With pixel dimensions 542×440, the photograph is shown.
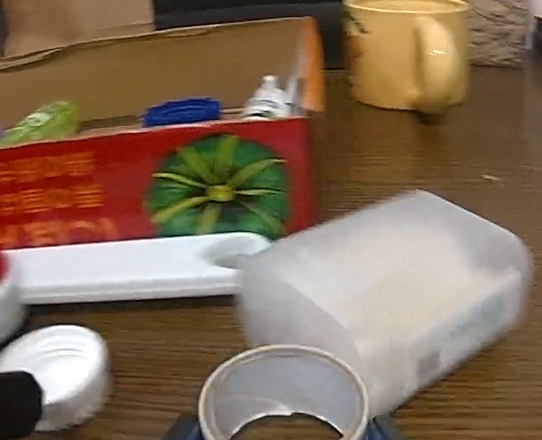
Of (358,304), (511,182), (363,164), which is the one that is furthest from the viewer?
(363,164)

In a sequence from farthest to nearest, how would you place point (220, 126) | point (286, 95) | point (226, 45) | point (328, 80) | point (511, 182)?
point (328, 80) > point (226, 45) > point (286, 95) > point (511, 182) > point (220, 126)

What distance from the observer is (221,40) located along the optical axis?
16.92 inches

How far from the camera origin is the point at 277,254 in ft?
0.64

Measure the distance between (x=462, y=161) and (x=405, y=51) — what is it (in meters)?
0.10

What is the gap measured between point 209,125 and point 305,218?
5.4cm

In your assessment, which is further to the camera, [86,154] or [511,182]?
[511,182]

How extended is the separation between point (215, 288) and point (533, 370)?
0.401 feet

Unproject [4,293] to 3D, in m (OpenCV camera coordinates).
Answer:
(-0.107, 0.027, 0.227)

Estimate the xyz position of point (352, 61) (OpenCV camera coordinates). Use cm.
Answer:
(6.1, -12.2, 45.2)

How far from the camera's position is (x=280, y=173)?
23.7 centimetres

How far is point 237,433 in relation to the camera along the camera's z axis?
0.539ft

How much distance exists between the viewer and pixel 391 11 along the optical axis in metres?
0.41

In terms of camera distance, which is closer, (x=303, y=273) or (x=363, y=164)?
(x=303, y=273)

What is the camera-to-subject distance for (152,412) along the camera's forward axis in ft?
0.64

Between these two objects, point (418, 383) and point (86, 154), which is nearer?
point (418, 383)

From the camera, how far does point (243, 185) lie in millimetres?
239

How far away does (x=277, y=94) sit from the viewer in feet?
1.31

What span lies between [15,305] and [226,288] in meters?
0.09

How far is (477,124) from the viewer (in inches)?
15.90

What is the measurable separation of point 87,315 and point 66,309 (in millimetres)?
12

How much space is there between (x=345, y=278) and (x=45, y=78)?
35.6 centimetres

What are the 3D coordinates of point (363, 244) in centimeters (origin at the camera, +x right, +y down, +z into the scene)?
(3.0, 0.8, 20.0)
